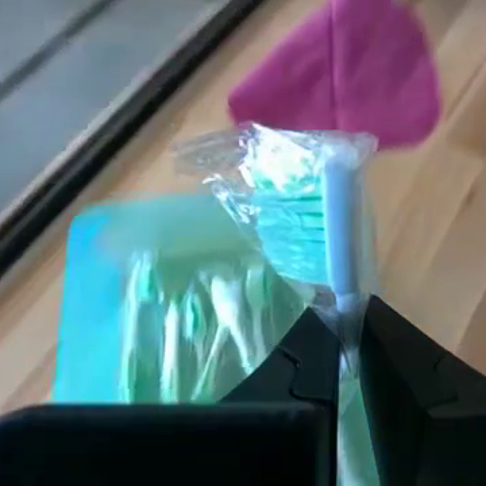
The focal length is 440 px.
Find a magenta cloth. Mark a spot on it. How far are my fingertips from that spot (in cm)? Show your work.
Where the fingertips would meet: at (347, 322), depth ≈ 11.0 cm
Magenta cloth: at (347, 80), depth ≈ 39.9 cm
Ahead = object depth - fingertip depth = 39.9 - 11.0 = 28.9 cm
Right of the fingertips ≈ 2.7 cm
Down from the fingertips ≈ -17.1 cm
Total distance = √(ahead² + right² + down²) = √(28.9² + 2.7² + (-17.1)²) = 33.7 cm
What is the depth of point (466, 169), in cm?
36.4
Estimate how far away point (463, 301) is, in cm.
31.6
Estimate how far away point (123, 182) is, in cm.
37.2
